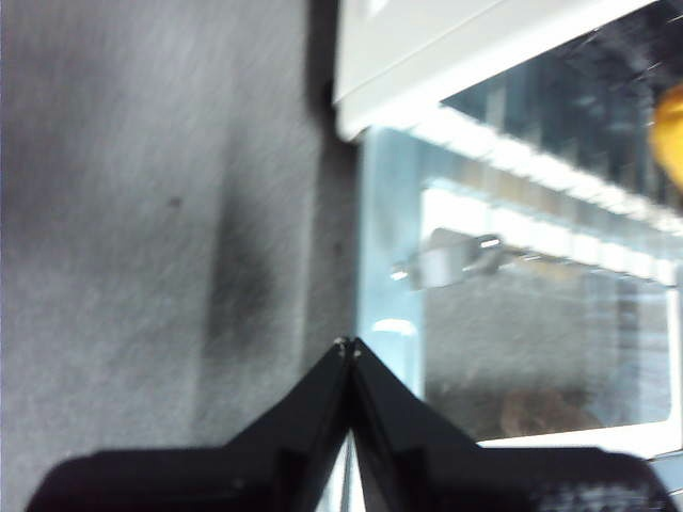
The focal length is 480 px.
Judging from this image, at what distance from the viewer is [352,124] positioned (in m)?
0.184

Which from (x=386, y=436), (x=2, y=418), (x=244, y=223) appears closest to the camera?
(x=386, y=436)

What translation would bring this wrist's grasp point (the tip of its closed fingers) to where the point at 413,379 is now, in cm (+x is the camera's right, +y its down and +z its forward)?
(2.6, 2.2, 8.0)

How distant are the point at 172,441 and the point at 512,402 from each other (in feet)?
0.614

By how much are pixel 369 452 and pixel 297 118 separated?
161 millimetres

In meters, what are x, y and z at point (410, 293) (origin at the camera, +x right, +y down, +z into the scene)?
(0.024, 0.015, 0.195)

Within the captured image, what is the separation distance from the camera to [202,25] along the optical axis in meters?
0.197

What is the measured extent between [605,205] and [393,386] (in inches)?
10.14

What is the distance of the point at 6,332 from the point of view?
15.0 cm

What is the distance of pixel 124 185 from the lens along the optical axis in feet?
0.570

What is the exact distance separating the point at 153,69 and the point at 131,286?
8.2 cm

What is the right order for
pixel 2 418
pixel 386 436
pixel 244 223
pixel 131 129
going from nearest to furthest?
pixel 386 436
pixel 2 418
pixel 131 129
pixel 244 223

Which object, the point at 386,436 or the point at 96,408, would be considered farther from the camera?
the point at 96,408

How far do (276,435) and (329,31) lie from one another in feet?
0.662

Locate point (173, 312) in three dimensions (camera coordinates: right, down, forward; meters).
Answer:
(-0.065, 0.020, 0.178)

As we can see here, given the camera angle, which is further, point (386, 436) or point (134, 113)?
point (134, 113)

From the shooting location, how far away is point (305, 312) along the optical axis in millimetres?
209

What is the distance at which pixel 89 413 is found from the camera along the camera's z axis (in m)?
0.160

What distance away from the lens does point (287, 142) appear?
21.3 cm

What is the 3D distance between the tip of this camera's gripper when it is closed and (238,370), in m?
0.081

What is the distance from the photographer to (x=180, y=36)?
19.1cm

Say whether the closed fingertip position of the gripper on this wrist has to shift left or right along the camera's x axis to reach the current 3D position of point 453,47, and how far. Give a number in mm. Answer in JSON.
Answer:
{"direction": "right", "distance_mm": 29}

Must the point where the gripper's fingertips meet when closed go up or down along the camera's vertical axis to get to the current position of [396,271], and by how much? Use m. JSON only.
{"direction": "up", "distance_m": 0.024}

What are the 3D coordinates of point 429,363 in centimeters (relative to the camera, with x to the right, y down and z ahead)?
(4.0, 5.4, 24.4)

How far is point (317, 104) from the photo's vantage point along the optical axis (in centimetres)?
22.4

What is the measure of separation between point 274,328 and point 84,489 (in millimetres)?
148

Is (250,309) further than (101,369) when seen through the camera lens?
Yes
